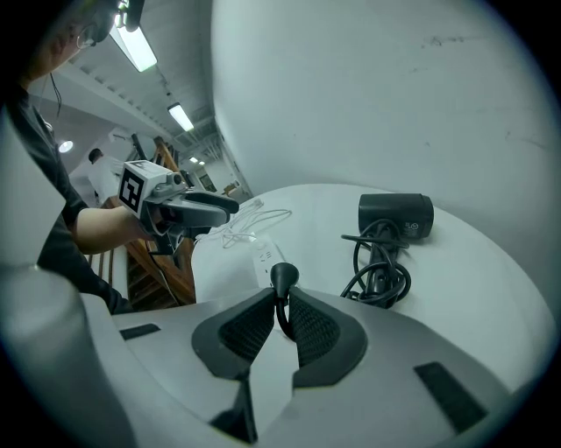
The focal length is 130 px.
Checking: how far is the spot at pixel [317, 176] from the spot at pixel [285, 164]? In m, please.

0.31 metres

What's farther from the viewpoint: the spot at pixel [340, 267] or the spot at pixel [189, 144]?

the spot at pixel [189, 144]

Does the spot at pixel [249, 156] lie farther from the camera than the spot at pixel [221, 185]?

no

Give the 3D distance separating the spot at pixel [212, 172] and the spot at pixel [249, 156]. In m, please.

3.16 metres

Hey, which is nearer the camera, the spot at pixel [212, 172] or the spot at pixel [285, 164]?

the spot at pixel [285, 164]

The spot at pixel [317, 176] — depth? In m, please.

0.57 metres

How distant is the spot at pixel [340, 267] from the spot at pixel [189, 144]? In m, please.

4.71 metres

